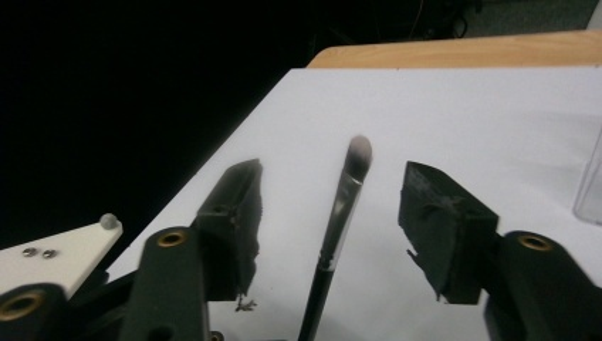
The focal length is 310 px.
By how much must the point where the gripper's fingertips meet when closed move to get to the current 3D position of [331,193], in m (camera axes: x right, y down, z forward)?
(0.023, 0.018, 0.206)

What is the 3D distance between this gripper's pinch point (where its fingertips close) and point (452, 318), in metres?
0.161

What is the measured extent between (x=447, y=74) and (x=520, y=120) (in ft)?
0.362

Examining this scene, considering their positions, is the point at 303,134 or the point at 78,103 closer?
the point at 303,134

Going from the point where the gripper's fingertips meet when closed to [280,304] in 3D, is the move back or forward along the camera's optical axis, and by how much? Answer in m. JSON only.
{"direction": "forward", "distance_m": 0.148}

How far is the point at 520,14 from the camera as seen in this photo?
1.384 m

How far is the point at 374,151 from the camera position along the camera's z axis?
0.334 metres

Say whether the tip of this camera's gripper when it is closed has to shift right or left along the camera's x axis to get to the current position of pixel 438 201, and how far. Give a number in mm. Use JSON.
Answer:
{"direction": "right", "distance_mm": 27}

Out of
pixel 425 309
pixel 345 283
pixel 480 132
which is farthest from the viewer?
pixel 480 132

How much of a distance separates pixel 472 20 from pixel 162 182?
5.226ft

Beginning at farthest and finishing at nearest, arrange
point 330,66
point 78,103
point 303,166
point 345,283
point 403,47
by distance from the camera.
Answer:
point 78,103, point 330,66, point 403,47, point 303,166, point 345,283

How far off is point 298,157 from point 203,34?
0.857 meters

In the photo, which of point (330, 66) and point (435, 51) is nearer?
point (435, 51)

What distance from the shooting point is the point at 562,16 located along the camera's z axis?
1.269 metres

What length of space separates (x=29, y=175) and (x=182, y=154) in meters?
0.402

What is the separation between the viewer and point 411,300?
0.223 meters

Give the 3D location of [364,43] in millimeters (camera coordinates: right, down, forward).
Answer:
(305, -608, 1476)

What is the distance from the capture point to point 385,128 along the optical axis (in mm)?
350

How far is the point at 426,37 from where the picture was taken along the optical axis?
1.477 metres

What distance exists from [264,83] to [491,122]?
1106mm

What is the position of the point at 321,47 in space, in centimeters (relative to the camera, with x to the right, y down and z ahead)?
(10.0, -58.3, 146.7)

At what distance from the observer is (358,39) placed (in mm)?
1465

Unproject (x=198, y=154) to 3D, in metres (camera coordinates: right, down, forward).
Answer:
(-0.360, -0.056, 1.083)

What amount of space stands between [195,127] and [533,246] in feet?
3.555

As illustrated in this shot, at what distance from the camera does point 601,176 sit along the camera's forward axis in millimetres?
221

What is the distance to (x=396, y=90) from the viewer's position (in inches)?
15.27

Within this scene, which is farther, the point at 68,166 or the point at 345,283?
the point at 68,166
